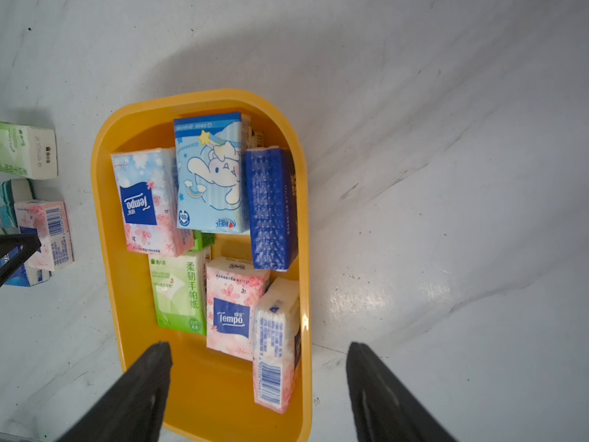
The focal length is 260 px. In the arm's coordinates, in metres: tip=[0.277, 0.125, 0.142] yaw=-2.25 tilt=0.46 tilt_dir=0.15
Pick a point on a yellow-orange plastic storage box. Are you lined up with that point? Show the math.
Yellow-orange plastic storage box: pixel (213, 410)
Spot straight below the gripper: (298, 285)
Offset right in the image: about -0.076 m
Offset up in the image: about -0.130 m
Image right, in the arm's axes = (cos(yaw), sin(yaw)) = (cos(-2.25), sin(-2.25)) = (-0.628, -0.778)
Image up, in the arm's axes = (-sin(yaw), cos(yaw)) = (0.778, -0.628)
Move = offset right * image right + offset up * image up = -0.076 * (-0.628, -0.778) + (-0.130) * (0.778, -0.628) = (-0.053, 0.141) m
Target = tip + move = (0.277, 0.125) + (-0.053, 0.141) = (0.224, 0.266) m
Distance to move = sqrt((-0.053)^2 + 0.141^2) = 0.151 m
Lined up (within 0.02 m)? 0.151 >= 0.02, so no
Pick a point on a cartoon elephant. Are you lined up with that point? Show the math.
Cartoon elephant: pixel (220, 171)
Spot straight below the gripper: (298, 285)
Offset right in the image: about -0.052 m
Offset up in the image: about 0.062 m
Image right, in the arm's axes = (cos(yaw), sin(yaw)) = (cos(-2.25), sin(-2.25)) = (-0.628, -0.778)
Image up, in the arm's axes = (-sin(yaw), cos(yaw)) = (0.778, -0.628)
Move = offset right * image right + offset up * image up = -0.052 * (-0.628, -0.778) + 0.062 * (0.778, -0.628) = (0.081, 0.002) m
Target = tip + move = (0.277, 0.125) + (0.081, 0.002) = (0.358, 0.127) m
Distance to move = sqrt(0.081^2 + 0.002^2) = 0.081 m
Lined up (within 0.02 m)? 0.081 >= 0.02, so no
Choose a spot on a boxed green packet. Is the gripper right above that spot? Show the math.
Boxed green packet: pixel (177, 273)
Spot straight below the gripper: (298, 285)
Offset right in the image: about -0.115 m
Offset up in the image: about -0.022 m, ignoring height (the point only appears above the landing spot because of the viewpoint)
Image right, in the arm's axes = (cos(yaw), sin(yaw)) = (cos(-2.25), sin(-2.25)) = (-0.628, -0.778)
Image up, in the arm's axes = (-sin(yaw), cos(yaw)) = (0.778, -0.628)
Move = offset right * image right + offset up * image up = -0.115 * (-0.628, -0.778) + (-0.022) * (0.778, -0.628) = (0.055, 0.103) m
Target = tip + move = (0.277, 0.125) + (0.055, 0.103) = (0.332, 0.228) m
Distance to move = sqrt(0.055^2 + 0.103^2) = 0.117 m
Lined up (within 0.02 m)? 0.117 >= 0.02, so no
